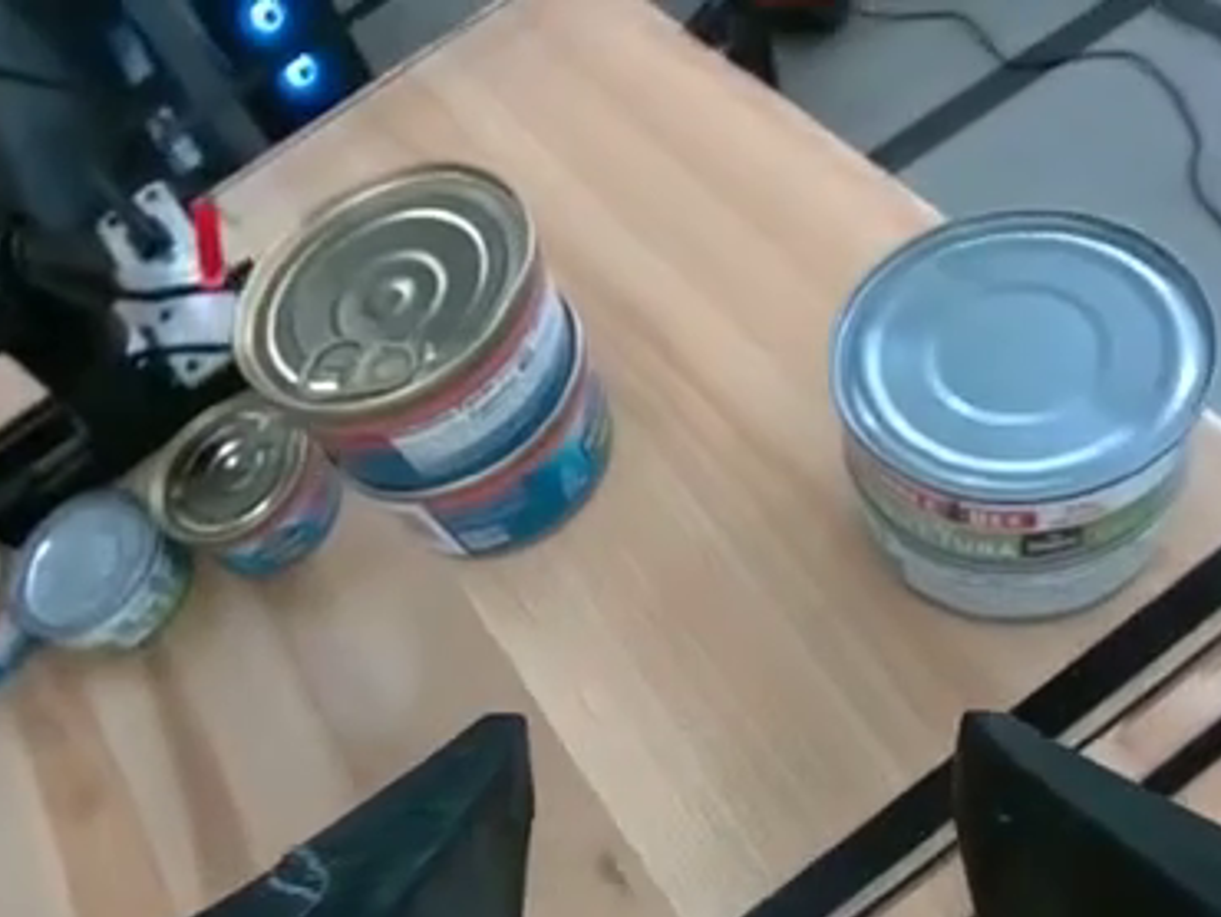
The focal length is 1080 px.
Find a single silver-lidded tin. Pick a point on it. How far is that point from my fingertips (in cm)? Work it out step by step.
Where the fingertips would meet: at (768, 773), depth ≈ 10.9 cm
Single silver-lidded tin: at (1027, 394), depth ≈ 24.1 cm
Ahead = object depth − fingertip depth = 24.1 − 10.9 = 13.2 cm
Right of the fingertips ≈ 7.1 cm
Down from the fingertips ≈ -6.2 cm
Straight-line distance = √(ahead² + right² + down²) = √(13.2² + 7.1² + (-6.2)²) = 16.2 cm
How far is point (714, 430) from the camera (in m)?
0.335
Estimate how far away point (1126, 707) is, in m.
0.255
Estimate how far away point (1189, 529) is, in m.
0.280
